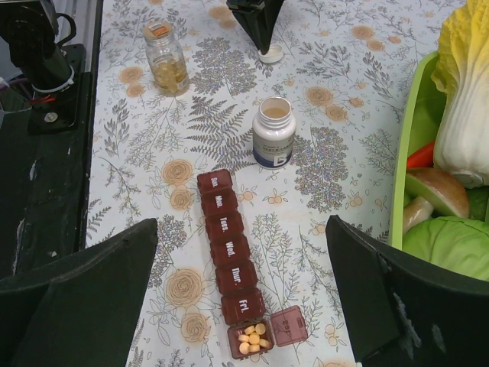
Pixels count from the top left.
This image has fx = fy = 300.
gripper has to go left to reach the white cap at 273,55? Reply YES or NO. NO
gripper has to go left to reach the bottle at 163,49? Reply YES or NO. YES
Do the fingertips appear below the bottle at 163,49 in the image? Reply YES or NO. YES.
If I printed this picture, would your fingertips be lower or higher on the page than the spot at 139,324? The fingertips are higher in the picture.
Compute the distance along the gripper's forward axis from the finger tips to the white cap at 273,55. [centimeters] The white cap at 273,55: 39.9 cm.
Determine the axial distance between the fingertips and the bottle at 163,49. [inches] 12.2 in in the pointing direction.
